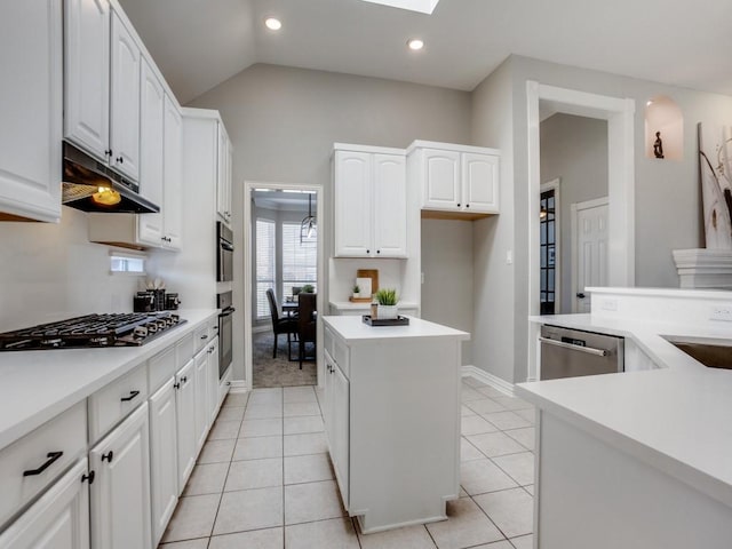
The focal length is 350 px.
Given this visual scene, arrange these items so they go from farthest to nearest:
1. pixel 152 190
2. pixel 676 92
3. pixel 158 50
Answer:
pixel 676 92 → pixel 158 50 → pixel 152 190

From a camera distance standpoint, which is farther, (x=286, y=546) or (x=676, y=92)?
(x=676, y=92)

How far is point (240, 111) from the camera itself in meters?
3.65

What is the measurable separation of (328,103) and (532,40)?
208cm

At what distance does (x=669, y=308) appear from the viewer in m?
2.22

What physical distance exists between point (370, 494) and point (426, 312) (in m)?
2.58

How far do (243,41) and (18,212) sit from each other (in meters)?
2.90

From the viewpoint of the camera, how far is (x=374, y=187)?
3580mm

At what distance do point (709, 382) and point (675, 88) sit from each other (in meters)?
4.72

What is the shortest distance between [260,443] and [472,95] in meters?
4.31

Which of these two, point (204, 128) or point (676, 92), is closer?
point (204, 128)

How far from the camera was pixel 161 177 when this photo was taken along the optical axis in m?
2.37

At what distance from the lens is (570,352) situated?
243cm

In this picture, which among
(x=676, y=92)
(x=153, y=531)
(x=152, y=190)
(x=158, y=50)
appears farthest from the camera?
(x=676, y=92)

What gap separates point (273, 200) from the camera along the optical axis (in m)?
7.07

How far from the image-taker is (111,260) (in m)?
2.32

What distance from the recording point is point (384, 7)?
2.89 metres

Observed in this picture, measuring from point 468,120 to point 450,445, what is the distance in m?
3.81

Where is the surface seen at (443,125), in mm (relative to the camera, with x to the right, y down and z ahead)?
(925, -1789, 4160)

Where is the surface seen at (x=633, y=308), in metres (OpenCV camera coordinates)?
(1.88, 0.24, 2.44)

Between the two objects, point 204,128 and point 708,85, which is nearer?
point 204,128

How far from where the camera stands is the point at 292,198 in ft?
22.8

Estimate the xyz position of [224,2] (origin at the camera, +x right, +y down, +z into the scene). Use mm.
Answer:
(-1101, -2117, 2705)
